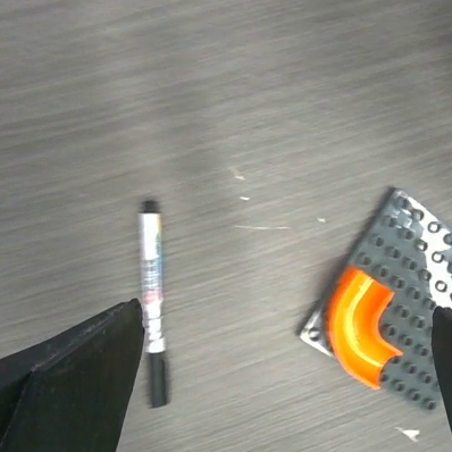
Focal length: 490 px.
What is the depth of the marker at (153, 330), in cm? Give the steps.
Physical size: about 14.2 cm
Edges: (148, 200), (157, 405)
Apparent size = sqrt((157 - 148)^2 + (405 - 200)^2) = 205 px
Distance from the camera = focal length * physical size / apparent size = 490 * 14.2 / 205 = 33.9 cm
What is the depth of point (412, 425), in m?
0.391
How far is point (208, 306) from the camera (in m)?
0.340
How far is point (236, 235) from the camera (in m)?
0.336
